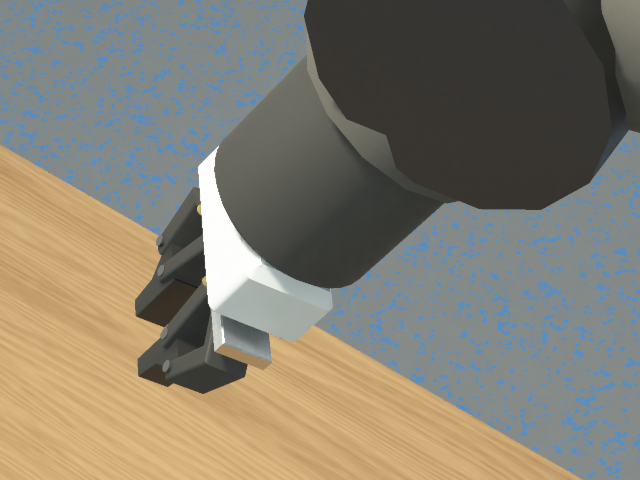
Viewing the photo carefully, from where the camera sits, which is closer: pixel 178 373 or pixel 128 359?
pixel 178 373

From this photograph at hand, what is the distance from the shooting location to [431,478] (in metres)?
1.10

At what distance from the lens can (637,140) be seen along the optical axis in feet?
8.17

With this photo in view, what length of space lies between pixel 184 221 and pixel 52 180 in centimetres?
53.3

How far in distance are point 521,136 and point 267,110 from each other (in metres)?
0.11

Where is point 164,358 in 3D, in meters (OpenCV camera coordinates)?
(-0.057, 0.043, 0.731)

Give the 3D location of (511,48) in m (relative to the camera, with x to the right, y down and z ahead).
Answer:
(0.056, -0.056, 0.580)

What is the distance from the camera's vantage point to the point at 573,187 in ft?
1.98

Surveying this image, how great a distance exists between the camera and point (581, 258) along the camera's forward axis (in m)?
2.35

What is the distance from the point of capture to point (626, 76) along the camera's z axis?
0.57m

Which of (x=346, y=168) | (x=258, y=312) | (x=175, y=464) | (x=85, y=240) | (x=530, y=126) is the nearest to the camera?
(x=530, y=126)

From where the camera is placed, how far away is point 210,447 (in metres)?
1.11

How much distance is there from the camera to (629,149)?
247.9 cm

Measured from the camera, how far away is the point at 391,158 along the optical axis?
63.8cm

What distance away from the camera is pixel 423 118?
2.031ft

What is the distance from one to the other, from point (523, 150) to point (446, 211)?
5.919 ft

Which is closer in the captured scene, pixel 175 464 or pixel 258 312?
pixel 258 312

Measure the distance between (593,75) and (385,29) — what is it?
6.9 centimetres

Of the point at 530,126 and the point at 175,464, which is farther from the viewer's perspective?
the point at 175,464

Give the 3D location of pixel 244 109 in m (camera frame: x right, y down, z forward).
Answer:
(-0.096, -0.166, 2.546)

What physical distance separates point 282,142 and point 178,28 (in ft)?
6.65

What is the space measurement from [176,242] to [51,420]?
1.304ft

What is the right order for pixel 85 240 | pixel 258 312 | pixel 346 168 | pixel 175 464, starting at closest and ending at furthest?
1. pixel 346 168
2. pixel 258 312
3. pixel 175 464
4. pixel 85 240
